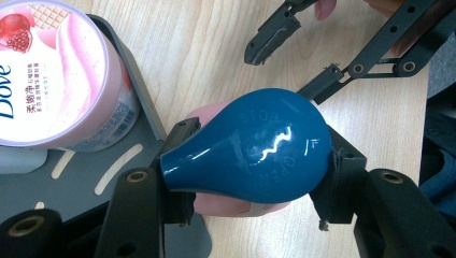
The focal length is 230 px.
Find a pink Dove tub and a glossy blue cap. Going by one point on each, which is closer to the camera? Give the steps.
Pink Dove tub: pixel (70, 103), depth ≈ 14.1 cm
Glossy blue cap: pixel (254, 158), depth ≈ 6.8 cm
Depths: 6.8 < 14.1
Closer: glossy blue cap
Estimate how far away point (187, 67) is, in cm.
22.2
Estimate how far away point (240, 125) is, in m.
0.072
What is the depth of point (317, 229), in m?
0.203
